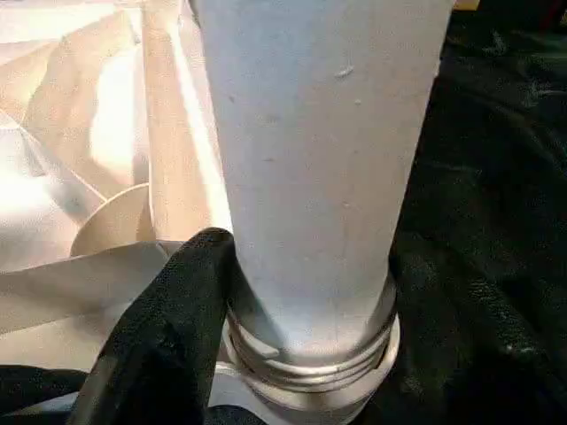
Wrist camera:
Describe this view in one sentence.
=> A pale, smooth cylindrical part stands in a ridged ring between two black gripper fingers, with crumpled whitish sheet material on the left and a dark area on the right.
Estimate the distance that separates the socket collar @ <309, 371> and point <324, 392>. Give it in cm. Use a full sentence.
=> As the crow flies, the socket collar @ <309, 371> to point <324, 392> is 0.7 cm.
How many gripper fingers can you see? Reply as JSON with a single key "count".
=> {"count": 2}
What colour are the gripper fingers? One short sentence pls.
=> They are black.
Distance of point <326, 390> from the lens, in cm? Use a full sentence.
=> The z-distance from the camera to point <326, 390> is 9.3 cm.
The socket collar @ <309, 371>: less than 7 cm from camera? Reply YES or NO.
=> NO.
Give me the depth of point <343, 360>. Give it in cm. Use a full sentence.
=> Point <343, 360> lies at roughly 9.4 cm from the camera.
